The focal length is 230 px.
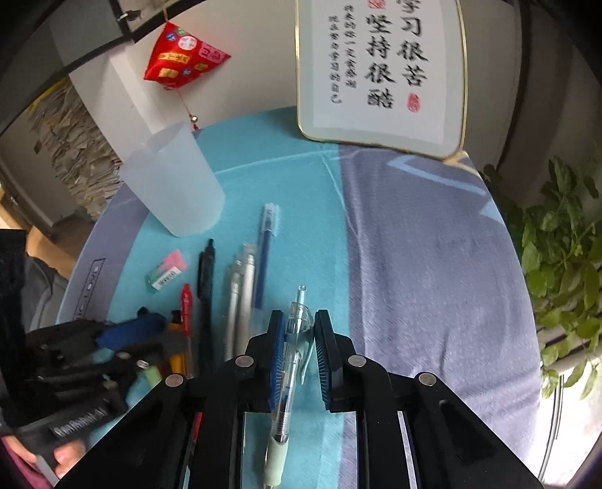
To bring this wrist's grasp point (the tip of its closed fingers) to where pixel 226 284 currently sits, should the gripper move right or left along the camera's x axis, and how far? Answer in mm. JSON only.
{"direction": "left", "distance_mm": 58}

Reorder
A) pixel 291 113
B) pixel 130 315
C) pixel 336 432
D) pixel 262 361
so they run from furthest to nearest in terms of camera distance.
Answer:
pixel 291 113 > pixel 130 315 > pixel 336 432 > pixel 262 361

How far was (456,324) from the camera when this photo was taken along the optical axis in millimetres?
120

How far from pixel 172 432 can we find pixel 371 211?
188mm

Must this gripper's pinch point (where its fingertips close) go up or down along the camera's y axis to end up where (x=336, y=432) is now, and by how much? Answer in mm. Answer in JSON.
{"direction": "down", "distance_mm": 63}

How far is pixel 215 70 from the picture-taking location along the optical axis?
421 mm

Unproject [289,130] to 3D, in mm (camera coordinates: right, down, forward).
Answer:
(-14, -175, 285)

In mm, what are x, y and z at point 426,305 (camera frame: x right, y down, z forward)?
(82, 31, 133)

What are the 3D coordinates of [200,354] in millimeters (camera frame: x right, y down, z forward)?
(-70, 68, 143)

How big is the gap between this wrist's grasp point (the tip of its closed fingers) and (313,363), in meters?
0.029

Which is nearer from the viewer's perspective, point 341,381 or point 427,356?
point 341,381

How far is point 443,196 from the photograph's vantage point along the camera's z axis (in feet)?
0.572

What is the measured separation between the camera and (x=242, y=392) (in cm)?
6.8

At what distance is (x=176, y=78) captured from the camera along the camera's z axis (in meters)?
0.352

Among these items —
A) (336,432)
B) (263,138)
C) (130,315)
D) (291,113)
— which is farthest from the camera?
(291,113)

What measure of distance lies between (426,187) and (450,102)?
0.101 m

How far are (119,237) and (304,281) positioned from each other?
0.274 meters

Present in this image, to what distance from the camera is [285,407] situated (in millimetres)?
105

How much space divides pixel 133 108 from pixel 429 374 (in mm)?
811

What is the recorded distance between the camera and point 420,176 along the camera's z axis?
0.630 feet

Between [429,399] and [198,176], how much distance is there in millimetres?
213

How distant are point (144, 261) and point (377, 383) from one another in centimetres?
24.7

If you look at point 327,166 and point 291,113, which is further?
point 291,113

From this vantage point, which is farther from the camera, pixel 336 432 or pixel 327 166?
pixel 327 166

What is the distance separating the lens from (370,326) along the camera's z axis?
0.443ft

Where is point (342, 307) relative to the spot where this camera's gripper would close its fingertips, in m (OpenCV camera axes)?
(0.027, -0.004, 0.016)

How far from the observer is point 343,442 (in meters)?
0.099
